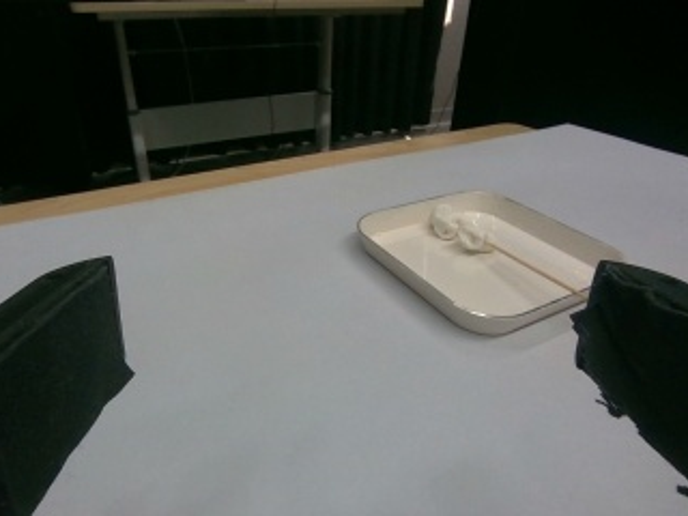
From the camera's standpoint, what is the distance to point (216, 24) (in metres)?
1.691

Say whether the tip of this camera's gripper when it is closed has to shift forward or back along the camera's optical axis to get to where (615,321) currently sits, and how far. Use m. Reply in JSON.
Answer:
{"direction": "back", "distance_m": 0.034}

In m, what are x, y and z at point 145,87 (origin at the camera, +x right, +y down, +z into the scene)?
(-0.726, -0.624, 1.643)

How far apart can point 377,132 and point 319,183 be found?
2.150 metres

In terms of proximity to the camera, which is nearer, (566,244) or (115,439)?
(115,439)

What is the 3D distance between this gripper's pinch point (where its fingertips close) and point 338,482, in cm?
12.3

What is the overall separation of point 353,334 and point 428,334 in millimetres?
45

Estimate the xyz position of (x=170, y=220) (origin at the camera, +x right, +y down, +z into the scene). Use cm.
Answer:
(-15.2, -3.3, 39.7)

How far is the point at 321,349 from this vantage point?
26.9 cm

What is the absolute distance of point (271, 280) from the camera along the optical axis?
326 mm

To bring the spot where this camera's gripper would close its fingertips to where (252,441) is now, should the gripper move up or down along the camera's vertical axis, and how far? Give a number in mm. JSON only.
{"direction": "down", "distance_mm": 78}

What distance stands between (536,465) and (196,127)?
178.2 centimetres

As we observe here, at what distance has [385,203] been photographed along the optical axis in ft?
1.460

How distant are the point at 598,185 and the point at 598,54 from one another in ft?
2.354

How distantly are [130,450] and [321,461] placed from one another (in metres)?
0.087

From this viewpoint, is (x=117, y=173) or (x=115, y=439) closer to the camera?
(x=115, y=439)

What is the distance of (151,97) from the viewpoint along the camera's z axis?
1.670 meters

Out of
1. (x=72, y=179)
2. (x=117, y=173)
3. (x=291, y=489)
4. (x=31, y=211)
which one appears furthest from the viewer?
(x=117, y=173)

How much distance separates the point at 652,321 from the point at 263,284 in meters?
0.267

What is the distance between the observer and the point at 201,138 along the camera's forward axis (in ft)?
5.893

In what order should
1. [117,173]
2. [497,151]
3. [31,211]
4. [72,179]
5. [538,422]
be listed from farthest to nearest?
[117,173] → [72,179] → [497,151] → [31,211] → [538,422]

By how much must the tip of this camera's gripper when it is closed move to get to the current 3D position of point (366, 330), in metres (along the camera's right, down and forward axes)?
(0.013, 0.036, 0.173)

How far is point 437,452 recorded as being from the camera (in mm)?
215

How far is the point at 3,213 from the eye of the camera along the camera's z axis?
0.436m

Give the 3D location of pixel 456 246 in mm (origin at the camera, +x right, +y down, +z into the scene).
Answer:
(88, -9, 377)

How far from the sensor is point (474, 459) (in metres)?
0.214

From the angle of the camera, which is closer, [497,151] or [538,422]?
[538,422]
